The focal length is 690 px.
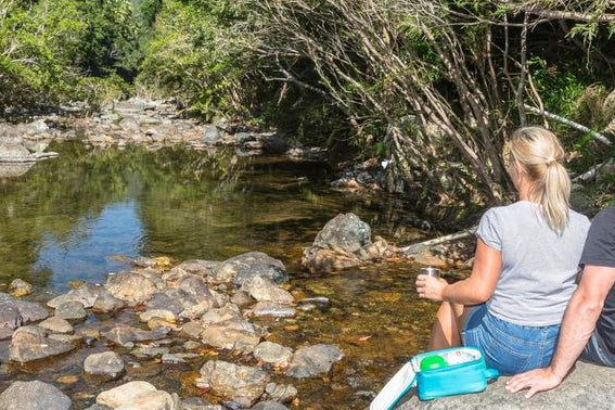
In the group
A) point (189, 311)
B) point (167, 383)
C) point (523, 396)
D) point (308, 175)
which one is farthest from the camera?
point (308, 175)

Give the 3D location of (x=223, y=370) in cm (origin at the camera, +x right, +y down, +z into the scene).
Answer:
(-78, 151, 647)

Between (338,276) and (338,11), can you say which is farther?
(338,11)

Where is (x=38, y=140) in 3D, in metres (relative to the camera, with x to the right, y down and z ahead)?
(-11.92, -2.81, 29.18)

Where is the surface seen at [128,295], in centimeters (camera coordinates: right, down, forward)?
(-231, 117, 881)

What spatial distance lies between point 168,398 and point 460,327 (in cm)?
235

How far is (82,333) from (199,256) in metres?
4.11

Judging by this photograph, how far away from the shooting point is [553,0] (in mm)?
7387

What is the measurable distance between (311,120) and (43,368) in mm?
16172

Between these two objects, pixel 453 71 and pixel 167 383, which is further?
pixel 453 71

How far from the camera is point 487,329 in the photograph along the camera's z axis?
15.1 feet

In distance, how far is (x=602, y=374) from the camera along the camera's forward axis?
15.1ft

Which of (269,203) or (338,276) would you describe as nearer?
(338,276)

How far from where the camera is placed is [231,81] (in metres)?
26.6

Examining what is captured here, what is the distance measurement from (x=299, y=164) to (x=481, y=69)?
12670 millimetres

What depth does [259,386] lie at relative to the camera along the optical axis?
6.37m

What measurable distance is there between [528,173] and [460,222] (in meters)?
9.16

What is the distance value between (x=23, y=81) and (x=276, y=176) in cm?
1800

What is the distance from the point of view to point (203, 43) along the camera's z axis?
1674 cm

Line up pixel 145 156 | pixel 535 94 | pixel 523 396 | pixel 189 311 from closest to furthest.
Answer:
pixel 523 396, pixel 189 311, pixel 535 94, pixel 145 156

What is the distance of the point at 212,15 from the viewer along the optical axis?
16.4m

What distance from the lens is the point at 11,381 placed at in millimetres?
6305

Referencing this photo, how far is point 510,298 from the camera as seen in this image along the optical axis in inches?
173
